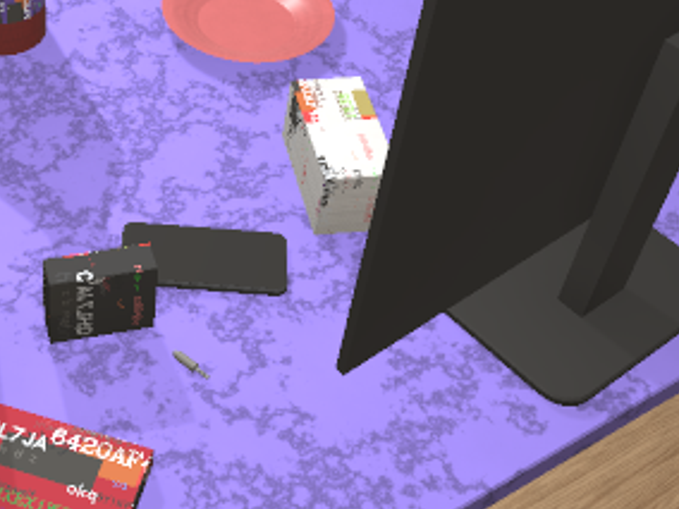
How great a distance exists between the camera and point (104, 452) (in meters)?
0.901

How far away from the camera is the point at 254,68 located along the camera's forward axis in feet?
4.128

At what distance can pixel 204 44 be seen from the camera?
125.3 centimetres

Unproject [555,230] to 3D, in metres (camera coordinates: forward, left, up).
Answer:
(0.990, -0.160, 0.019)

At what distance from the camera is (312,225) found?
3.661 ft

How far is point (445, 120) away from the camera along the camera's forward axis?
0.746m

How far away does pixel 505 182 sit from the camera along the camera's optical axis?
2.838 ft

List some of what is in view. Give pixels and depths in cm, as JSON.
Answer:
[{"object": "box", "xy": [335, 151], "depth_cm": 108.7}, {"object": "phone", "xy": [213, 256], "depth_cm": 106.6}]

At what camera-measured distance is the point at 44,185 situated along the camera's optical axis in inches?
43.45

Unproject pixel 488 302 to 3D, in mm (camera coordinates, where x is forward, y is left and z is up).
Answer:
(1077, -120, -38)

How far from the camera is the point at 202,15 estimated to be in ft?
4.262
